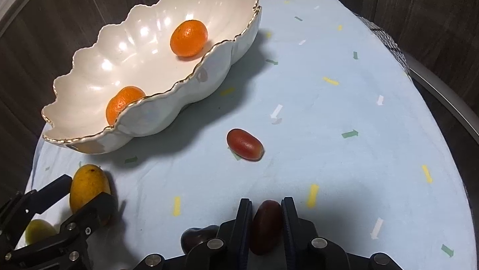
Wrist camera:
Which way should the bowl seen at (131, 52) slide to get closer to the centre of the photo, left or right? Right
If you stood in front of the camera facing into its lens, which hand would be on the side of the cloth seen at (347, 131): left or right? Left
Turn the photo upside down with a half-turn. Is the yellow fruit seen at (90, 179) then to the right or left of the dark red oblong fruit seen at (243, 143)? Right
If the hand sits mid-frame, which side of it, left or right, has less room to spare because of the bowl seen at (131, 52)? Left
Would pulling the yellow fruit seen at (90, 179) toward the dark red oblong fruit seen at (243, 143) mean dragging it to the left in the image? No
